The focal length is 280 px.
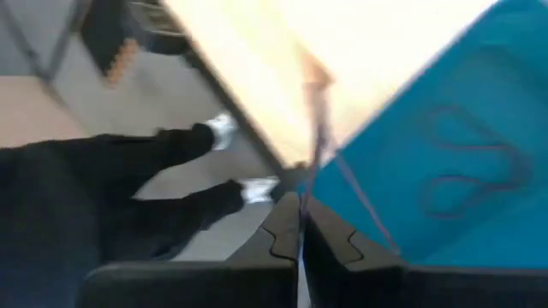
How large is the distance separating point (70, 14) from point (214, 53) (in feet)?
6.764

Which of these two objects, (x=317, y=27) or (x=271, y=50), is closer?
(x=317, y=27)

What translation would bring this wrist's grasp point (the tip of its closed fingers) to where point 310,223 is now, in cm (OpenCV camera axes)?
(0.0, 0.2, -2.7)

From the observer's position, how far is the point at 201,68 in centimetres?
31.2

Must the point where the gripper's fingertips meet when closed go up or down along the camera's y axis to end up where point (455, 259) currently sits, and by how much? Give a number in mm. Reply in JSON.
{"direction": "down", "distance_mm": 66}

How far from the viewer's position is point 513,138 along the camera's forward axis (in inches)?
7.60

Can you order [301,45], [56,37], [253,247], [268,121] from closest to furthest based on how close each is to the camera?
[253,247], [301,45], [268,121], [56,37]

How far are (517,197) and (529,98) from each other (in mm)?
70

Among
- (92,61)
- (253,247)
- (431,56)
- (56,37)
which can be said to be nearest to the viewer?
(253,247)

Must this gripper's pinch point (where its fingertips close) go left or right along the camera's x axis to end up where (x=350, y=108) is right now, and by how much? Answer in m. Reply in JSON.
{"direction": "right", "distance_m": 0.056}

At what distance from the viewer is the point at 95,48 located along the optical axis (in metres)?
1.697

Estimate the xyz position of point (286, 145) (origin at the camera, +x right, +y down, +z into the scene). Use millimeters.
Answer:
(12, -10, 280)

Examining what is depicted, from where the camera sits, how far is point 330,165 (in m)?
0.260

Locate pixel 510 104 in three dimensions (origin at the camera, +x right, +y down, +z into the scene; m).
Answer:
(0.164, -0.035, 0.191)

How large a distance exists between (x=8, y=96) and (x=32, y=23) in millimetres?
577

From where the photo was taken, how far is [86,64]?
1771mm

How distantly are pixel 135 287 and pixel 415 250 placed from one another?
0.834 ft

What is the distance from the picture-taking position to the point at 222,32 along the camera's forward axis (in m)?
0.291

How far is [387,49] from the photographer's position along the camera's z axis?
0.221m

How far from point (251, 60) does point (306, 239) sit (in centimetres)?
23.2

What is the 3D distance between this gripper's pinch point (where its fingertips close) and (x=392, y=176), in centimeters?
15.6

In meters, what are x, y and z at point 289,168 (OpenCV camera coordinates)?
(0.015, 0.013, 0.282)

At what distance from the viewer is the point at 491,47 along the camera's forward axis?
0.623 feet

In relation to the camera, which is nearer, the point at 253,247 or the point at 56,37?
the point at 253,247

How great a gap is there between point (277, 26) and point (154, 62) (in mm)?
1423

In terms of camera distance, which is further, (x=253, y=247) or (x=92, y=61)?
(x=92, y=61)

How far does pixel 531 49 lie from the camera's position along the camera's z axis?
17.8cm
